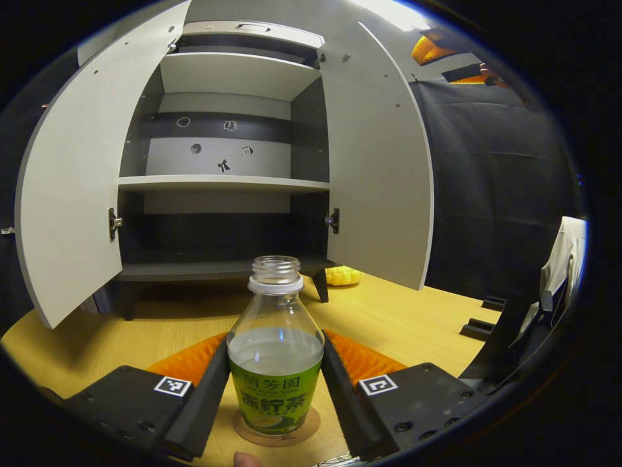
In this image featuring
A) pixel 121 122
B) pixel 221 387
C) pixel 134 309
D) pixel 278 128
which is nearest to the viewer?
pixel 221 387

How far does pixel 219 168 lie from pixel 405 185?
21.69 inches

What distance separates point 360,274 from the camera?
0.647 m

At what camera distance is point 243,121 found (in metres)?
0.605

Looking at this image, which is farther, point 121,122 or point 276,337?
point 121,122

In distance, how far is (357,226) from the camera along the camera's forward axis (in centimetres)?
40.5

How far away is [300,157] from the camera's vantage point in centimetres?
63.5

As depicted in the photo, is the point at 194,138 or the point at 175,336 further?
the point at 194,138

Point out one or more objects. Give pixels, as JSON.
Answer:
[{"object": "coaster", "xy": [280, 441]}]

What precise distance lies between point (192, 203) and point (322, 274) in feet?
1.449

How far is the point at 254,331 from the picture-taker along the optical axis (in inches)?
4.11

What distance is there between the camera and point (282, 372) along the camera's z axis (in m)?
0.091

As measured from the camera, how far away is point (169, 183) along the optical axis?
325 millimetres

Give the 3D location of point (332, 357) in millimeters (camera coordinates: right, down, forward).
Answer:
(16, 84, 104)

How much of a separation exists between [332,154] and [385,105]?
193 mm

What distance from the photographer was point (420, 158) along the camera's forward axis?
273mm

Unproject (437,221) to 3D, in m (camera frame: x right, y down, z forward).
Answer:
(0.836, -0.090, 1.181)

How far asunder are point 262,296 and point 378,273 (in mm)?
295
